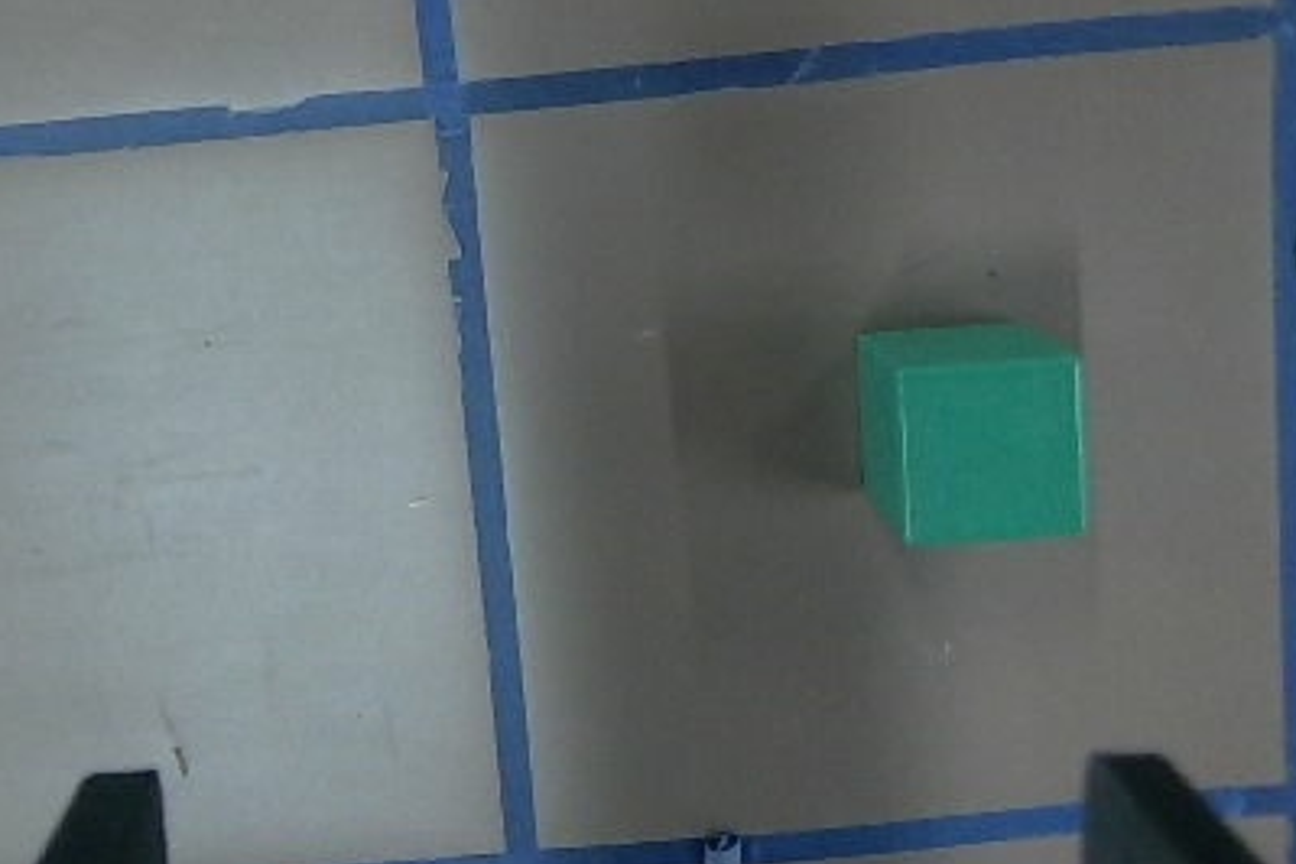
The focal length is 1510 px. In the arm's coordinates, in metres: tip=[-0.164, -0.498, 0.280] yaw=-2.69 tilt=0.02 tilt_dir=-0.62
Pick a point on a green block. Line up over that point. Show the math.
Green block: at (976, 410)
Going straight down, the gripper lands at: (553, 354)
Error right in the image ≈ 0.110 m
Error up in the image ≈ -0.009 m
Image right, in the arm's axes = (cos(yaw), sin(yaw)) = (cos(-2.69), sin(-2.69)) = (-0.900, -0.436)
Image up, in the arm's axes = (-sin(yaw), cos(yaw)) = (0.436, -0.900)
Move = error right * image right + error up * image up = 0.110 * (-0.900, -0.436) + (-0.009) * (0.436, -0.900) = (-0.103, -0.040) m
New position = tip + move = (-0.164, -0.498) + (-0.103, -0.040) = (-0.267, -0.538) m
Distance to move = sqrt((-0.103)^2 + (-0.040)^2) = 0.110 m
Lined up to begin with (within 0.02 m)? 0.110 >= 0.02, so no
